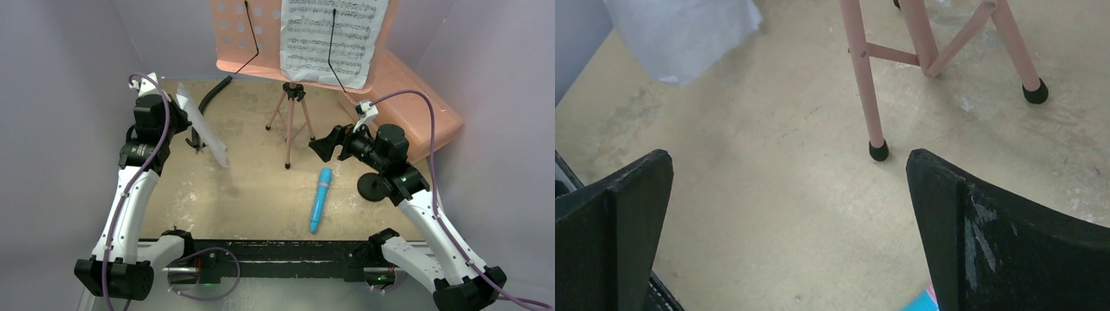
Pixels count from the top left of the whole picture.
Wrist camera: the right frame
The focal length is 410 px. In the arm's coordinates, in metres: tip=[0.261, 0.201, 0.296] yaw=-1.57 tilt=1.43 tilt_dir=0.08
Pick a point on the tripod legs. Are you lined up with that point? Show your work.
Tripod legs: pixel (851, 25)
Where the gripper would land if lowered vertically: (928, 266)
Error right in the image ≈ 0.003 m
Error up in the image ≈ 0.130 m
Image right, in the arm's axes = (cos(yaw), sin(yaw)) = (cos(-1.57), sin(-1.57)) = (0.001, -1.000)
Image up, in the arm's axes = (-sin(yaw), cos(yaw)) = (1.000, 0.001)
Move = error right × image right + error up × image up = 0.003 × (0.001, -1.000) + 0.130 × (1.000, 0.001) = (0.130, -0.003) m
New position = tip + move = (0.261, 0.201) + (0.130, -0.003) = (0.391, 0.198) m
Length of the move = √(0.130² + (-0.003)²) = 0.130 m
Lined up (within 0.02 m)? 0.130 ≥ 0.02, so no
